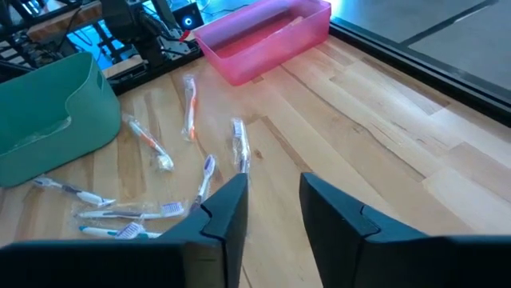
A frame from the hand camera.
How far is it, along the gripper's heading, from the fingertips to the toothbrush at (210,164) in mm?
252 millimeters from the fingertips.

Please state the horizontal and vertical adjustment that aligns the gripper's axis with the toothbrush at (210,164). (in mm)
It's 75 millimeters left and 111 millimeters down.

